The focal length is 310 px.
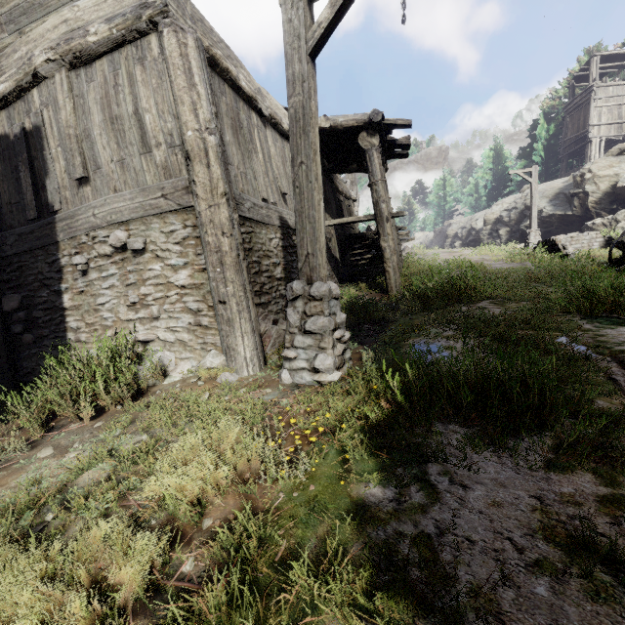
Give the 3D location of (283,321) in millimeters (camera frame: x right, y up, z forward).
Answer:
(-560, -180, 6078)

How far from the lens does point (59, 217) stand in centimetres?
511

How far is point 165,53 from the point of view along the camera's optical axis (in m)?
4.23

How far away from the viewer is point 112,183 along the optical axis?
4.79m

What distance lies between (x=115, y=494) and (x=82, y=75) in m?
5.90

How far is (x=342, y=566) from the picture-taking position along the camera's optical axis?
1.52 metres

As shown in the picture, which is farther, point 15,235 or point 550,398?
point 15,235

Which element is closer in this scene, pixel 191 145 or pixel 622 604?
pixel 622 604

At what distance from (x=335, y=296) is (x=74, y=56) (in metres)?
5.31

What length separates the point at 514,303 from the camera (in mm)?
6273

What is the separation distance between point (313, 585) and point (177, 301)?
159 inches

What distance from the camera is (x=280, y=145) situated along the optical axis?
25.7 feet

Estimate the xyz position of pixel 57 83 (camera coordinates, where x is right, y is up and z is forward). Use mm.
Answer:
(-3933, 3527, 4812)

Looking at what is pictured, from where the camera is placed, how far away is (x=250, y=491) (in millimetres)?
2240

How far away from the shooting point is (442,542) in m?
1.61

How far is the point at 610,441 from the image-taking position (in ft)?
7.15

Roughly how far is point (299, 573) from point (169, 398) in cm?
275

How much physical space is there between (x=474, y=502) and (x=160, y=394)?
146 inches

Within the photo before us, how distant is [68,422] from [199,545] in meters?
2.86

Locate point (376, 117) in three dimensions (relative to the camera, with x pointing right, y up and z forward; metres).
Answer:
(1.68, 5.11, 8.20)

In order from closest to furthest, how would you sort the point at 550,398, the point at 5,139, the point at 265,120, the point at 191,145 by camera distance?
the point at 550,398 → the point at 191,145 → the point at 5,139 → the point at 265,120

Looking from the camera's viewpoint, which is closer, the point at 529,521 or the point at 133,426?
the point at 529,521

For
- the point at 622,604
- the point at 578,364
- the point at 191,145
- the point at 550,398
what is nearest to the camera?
the point at 622,604
